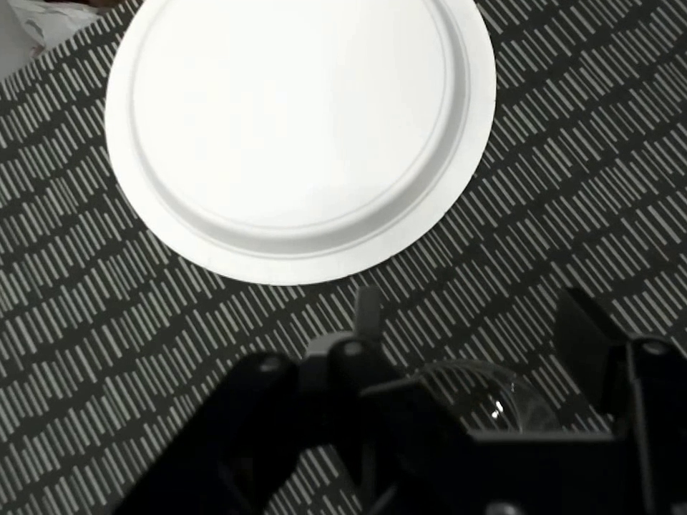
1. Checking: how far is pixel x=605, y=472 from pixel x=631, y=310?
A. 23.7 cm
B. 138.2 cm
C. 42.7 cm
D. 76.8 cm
A
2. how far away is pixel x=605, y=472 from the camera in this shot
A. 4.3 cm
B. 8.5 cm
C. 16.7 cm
B
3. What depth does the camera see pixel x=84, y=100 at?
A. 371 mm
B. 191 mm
A
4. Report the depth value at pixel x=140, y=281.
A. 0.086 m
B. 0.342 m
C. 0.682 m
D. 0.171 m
B
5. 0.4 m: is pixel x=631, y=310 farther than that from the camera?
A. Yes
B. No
B
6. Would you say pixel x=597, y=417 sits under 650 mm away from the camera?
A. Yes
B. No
A
